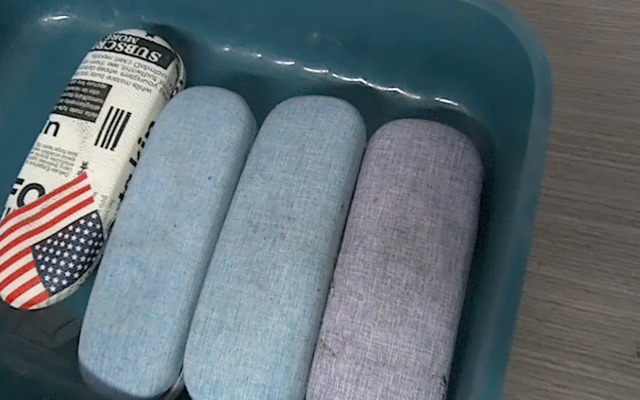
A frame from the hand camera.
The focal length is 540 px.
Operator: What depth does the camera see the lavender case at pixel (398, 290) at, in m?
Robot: It's about 0.239 m away.
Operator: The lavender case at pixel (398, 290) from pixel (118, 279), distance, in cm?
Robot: Best guess: 13.8 cm.
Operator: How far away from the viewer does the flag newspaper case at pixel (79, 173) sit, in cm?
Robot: 28.8 cm.
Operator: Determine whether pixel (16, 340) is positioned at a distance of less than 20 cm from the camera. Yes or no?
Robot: No.
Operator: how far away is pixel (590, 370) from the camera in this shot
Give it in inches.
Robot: About 10.3 in.
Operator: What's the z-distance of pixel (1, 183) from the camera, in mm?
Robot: Around 332 mm.
